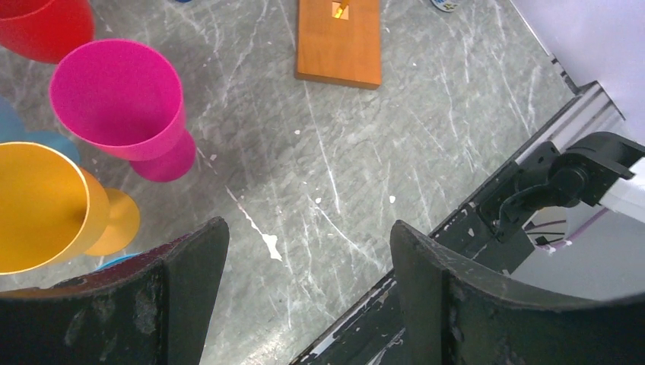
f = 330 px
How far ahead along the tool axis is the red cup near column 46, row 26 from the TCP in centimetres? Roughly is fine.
Roughly 16 cm ahead of the tips.
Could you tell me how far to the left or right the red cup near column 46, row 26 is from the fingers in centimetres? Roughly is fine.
Roughly 20 cm left.
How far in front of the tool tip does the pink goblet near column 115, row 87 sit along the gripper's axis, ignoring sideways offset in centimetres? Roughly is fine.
About 15 cm.
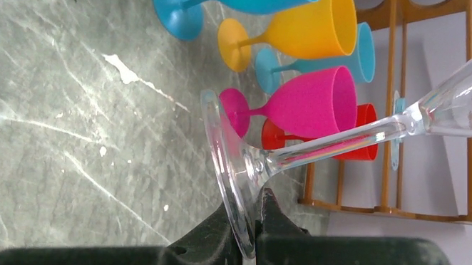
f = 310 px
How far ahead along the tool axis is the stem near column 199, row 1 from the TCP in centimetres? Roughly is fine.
Roughly 27 cm ahead of the tips.
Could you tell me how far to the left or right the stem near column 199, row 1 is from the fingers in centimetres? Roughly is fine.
Roughly 7 cm left.
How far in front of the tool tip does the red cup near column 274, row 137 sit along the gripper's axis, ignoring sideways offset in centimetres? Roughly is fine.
About 28 cm.
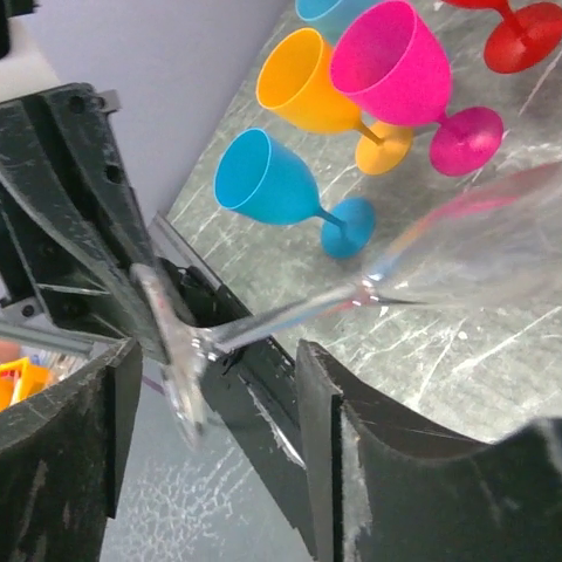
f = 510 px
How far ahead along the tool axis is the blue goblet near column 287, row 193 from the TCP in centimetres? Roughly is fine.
Roughly 29 cm ahead of the tips.
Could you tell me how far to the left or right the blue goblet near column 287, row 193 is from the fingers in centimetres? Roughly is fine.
Roughly 5 cm right.
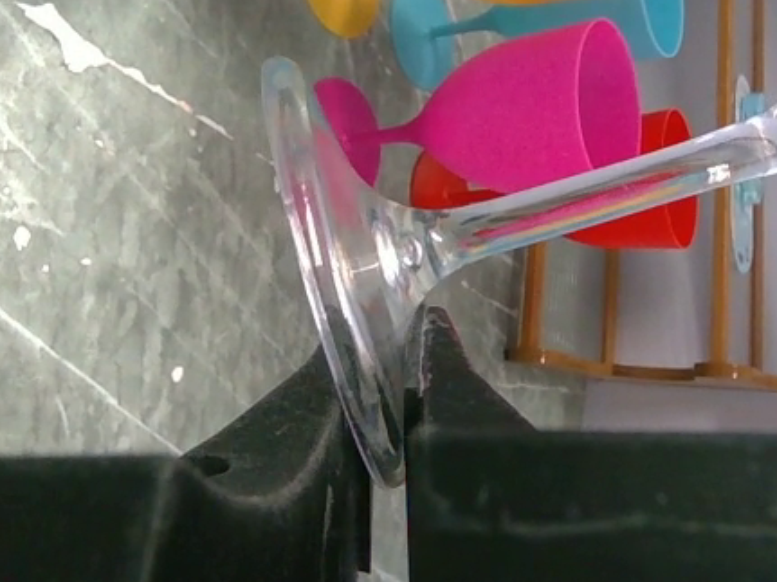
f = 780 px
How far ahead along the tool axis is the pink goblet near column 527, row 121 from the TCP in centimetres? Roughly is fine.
Roughly 18 cm ahead of the tips.
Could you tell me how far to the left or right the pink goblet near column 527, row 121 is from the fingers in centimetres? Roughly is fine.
Roughly 5 cm right.
